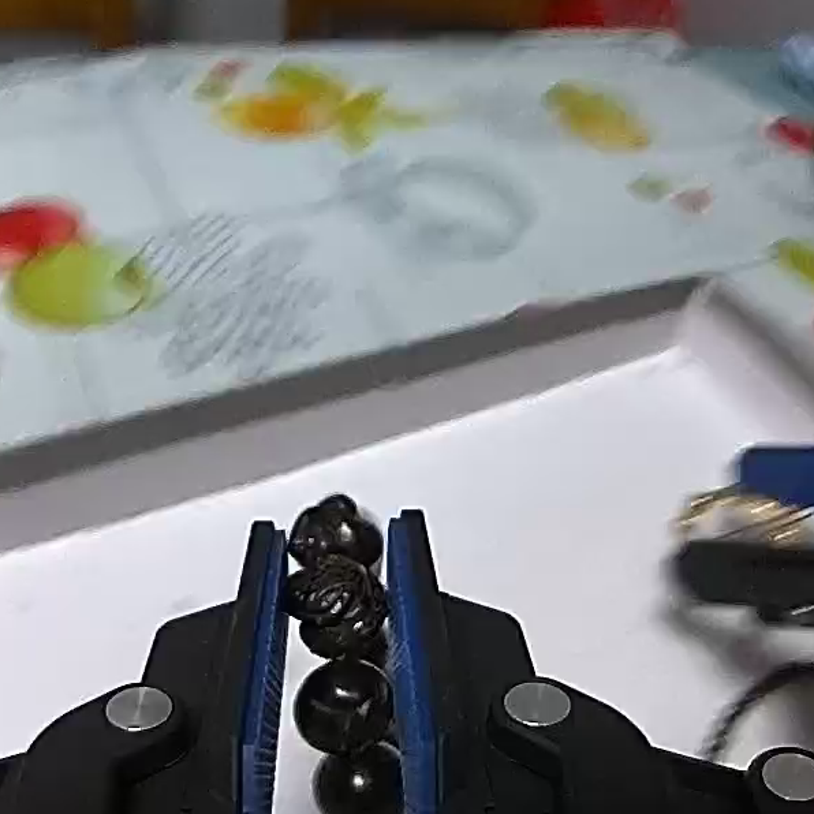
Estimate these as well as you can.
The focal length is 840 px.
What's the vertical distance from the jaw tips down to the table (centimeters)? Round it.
8
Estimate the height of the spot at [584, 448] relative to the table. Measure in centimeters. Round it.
0
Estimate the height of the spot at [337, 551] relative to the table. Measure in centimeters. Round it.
8
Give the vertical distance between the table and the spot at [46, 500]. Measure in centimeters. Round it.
2
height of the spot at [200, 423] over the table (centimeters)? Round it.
3
